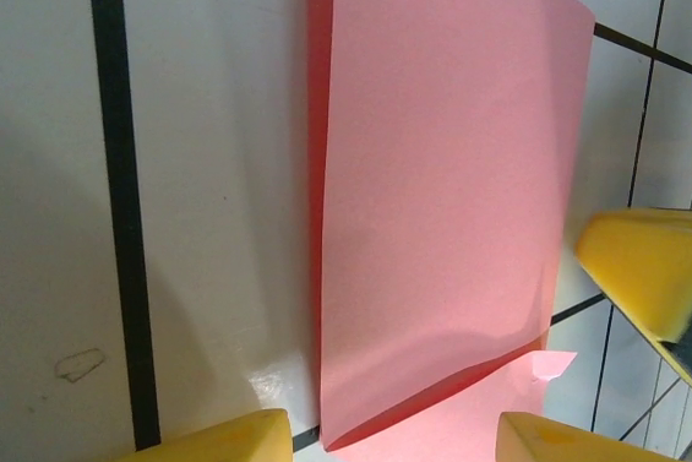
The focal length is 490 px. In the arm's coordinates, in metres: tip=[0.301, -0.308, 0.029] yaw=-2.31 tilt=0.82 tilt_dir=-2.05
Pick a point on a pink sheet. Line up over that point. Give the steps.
Pink sheet: at (448, 70)
Spot straight below the gripper: (331, 398)
Gap right in the image ~ 0.036 m
Gap up in the image ~ 0.069 m
Image right, in the arm's axes = (cos(yaw), sin(yaw)) = (cos(-2.31), sin(-2.31)) = (-0.674, -0.739)
Image up, in the arm's axes = (-sin(yaw), cos(yaw)) = (0.739, -0.674)
Move = gap right * image right + gap up * image up = 0.036 * (-0.674, -0.739) + 0.069 * (0.739, -0.674) = (0.027, -0.073) m
Target = tip + move = (0.301, -0.308) + (0.027, -0.073) = (0.328, -0.381) m
Distance to move = sqrt(0.027**2 + (-0.073)**2) = 0.078 m
Lined up to begin with (within 0.02 m)? 0.078 >= 0.02, so no
